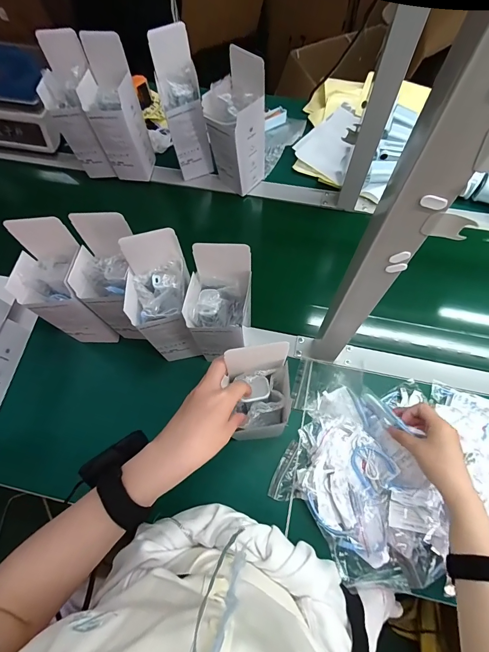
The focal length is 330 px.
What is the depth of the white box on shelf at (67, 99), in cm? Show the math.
Endpoints: (55, 28), (92, 178)
True span ≈ 30.6 cm
Span in pixels = √((92 − 55)² + (178 − 28)²) = 154 px
Depth = focal length × true span / span in pixels = 330 × 30.6 / 154 = 65.6 cm
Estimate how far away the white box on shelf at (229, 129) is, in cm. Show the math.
Endpoints: (234, 44), (234, 192)
True span ≈ 27.8 cm
Span in pixels = 192 − 44 = 148 px
Depth = focal length × true span / span in pixels = 330 × 27.8 / 148 = 62.0 cm
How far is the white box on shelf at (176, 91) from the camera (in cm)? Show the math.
Endpoints: (164, 26), (199, 177)
True span ≈ 30.3 cm
Span in pixels = √((199 − 164)² + (177 − 26)²) = 155 px
Depth = focal length × true span / span in pixels = 330 × 30.3 / 155 = 64.5 cm
